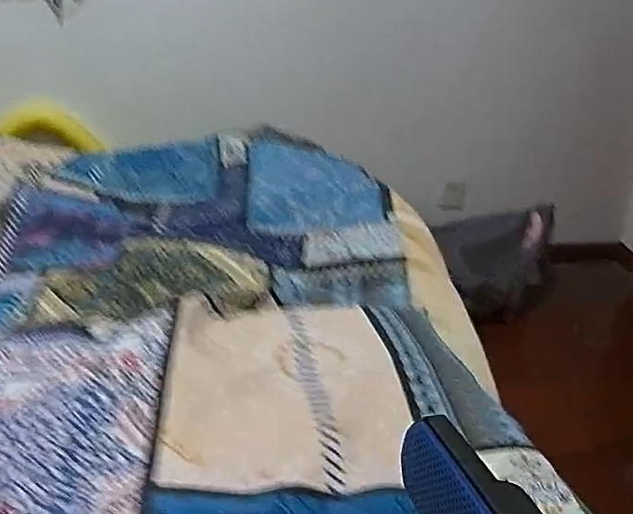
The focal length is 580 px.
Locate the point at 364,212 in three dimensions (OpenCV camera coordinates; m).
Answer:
(0.068, -0.062, 0.805)

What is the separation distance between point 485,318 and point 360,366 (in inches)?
53.13

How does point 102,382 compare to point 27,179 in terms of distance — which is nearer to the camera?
point 102,382

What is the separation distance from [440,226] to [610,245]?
0.854 metres

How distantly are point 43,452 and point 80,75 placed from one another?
4.522 ft

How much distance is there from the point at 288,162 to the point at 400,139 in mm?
922

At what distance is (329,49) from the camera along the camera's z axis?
155.0 centimetres

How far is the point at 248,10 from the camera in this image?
4.754ft

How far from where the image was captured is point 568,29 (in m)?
1.679

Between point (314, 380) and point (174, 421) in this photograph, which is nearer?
point (174, 421)

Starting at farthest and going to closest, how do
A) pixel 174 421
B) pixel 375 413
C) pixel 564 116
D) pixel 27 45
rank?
1. pixel 564 116
2. pixel 27 45
3. pixel 375 413
4. pixel 174 421

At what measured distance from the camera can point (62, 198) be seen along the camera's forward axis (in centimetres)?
74.1

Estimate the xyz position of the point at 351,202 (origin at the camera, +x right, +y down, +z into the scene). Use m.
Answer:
(0.051, -0.076, 0.819)

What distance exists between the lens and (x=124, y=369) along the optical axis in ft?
1.153

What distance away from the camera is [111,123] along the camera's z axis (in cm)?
149.8

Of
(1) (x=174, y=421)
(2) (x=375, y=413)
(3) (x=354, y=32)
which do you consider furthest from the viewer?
(3) (x=354, y=32)

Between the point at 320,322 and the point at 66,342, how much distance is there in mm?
207

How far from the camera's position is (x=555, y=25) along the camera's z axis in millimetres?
1664

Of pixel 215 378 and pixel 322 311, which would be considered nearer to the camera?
pixel 215 378

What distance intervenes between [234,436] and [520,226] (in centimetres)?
147.0

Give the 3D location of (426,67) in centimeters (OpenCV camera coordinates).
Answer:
(34.7, -54.6, 163.6)

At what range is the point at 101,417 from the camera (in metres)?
0.312

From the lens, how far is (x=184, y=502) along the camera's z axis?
26.7 cm
